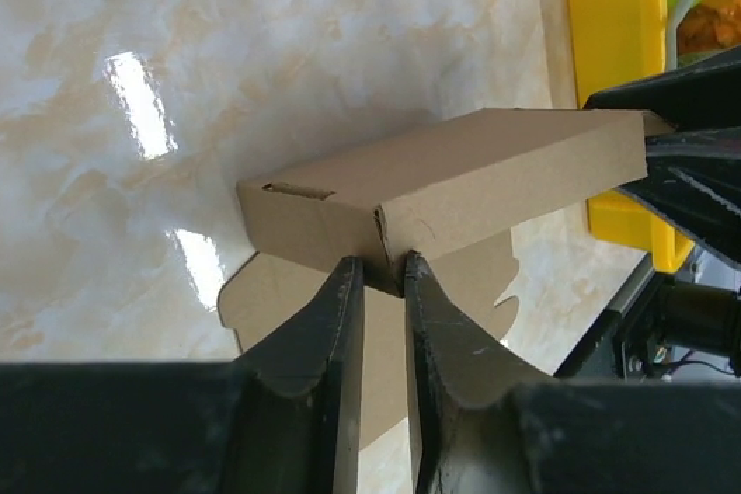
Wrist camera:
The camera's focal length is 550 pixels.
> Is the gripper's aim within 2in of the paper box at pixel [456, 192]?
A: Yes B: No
A
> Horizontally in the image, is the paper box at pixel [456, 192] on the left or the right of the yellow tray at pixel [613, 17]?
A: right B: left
B
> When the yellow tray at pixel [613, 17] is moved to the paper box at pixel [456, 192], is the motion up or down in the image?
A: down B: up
A
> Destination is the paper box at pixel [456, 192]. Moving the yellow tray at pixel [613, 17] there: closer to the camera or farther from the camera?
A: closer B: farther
A
